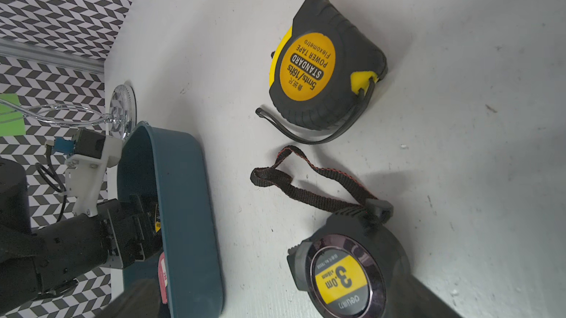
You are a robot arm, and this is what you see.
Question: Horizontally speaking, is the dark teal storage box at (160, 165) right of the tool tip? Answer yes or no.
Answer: no

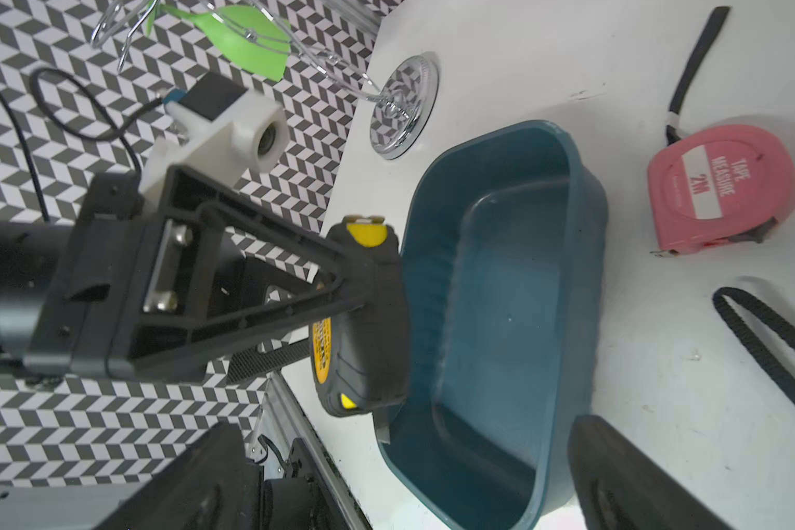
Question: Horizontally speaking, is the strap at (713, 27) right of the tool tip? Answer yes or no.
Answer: yes

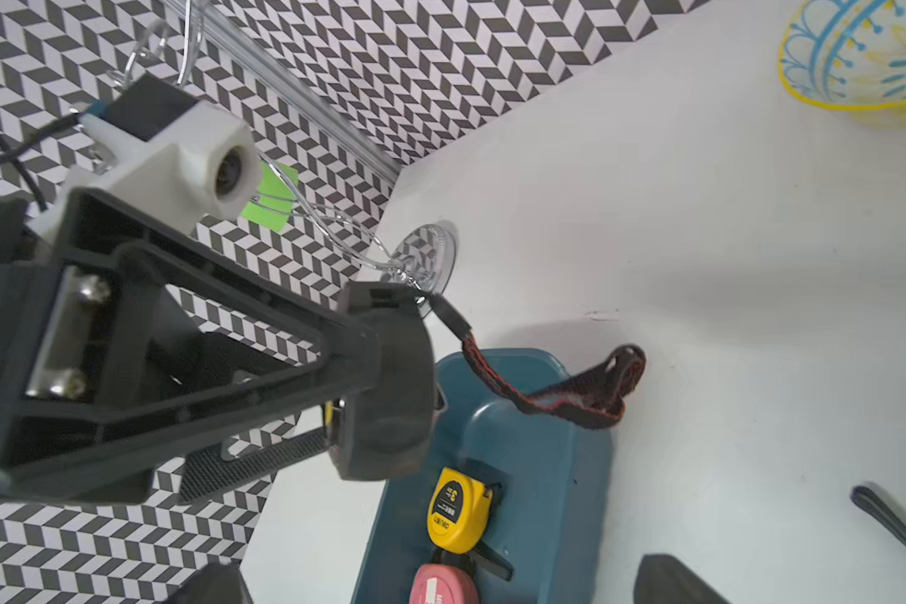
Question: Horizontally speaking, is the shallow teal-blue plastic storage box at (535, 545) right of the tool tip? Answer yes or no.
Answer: yes

